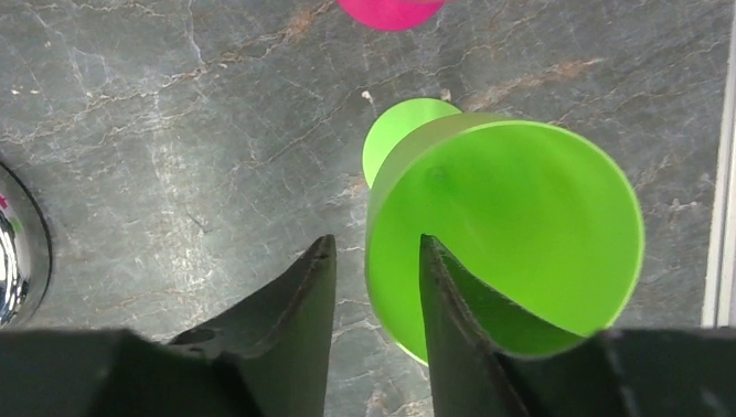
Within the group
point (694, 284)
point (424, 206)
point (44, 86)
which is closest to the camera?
point (424, 206)

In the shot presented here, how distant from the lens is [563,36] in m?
0.28

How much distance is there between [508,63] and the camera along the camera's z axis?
285 millimetres

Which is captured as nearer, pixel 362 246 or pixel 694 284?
pixel 362 246

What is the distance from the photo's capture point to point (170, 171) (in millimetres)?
293

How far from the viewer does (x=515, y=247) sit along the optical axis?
0.617 ft

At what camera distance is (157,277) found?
0.31 m

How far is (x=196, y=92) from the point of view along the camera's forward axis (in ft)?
0.92

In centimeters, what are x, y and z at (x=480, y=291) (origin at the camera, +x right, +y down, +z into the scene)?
(2.3, 1.7, 9.7)

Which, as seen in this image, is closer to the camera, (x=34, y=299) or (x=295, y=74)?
(x=295, y=74)

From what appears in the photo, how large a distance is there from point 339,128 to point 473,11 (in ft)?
0.35

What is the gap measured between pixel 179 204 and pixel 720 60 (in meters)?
0.35

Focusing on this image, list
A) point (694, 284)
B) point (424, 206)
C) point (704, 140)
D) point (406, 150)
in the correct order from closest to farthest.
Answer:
point (406, 150) → point (424, 206) → point (704, 140) → point (694, 284)

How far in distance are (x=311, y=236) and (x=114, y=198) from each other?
12.3 cm

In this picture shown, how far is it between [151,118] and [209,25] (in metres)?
0.07

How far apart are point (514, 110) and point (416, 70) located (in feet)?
0.22

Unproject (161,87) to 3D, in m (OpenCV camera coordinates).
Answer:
(-0.120, -0.071, 0.279)

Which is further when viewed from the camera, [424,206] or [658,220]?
[658,220]

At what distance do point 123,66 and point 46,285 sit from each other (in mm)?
149

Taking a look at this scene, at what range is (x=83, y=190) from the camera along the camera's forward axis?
293 millimetres

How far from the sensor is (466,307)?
8.8cm

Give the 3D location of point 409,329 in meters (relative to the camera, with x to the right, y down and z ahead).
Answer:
(0.013, 0.038, 0.150)

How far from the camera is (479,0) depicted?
0.27 metres
